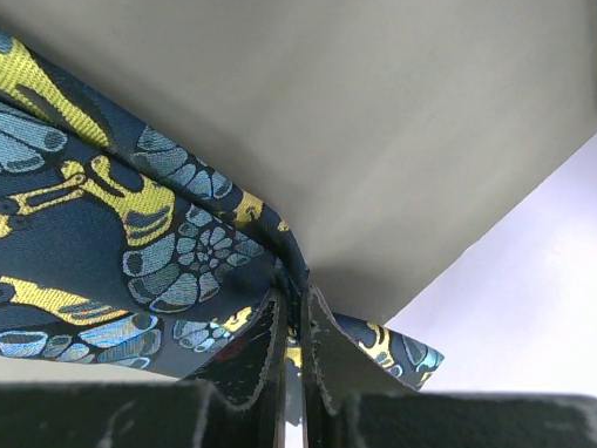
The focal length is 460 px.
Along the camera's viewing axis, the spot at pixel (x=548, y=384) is 8.2 in out.
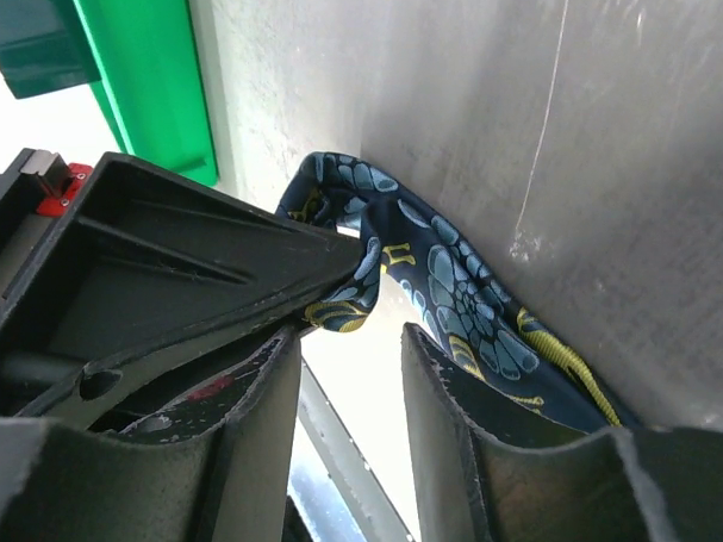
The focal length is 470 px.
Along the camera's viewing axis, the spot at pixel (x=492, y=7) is 3.9 in out.
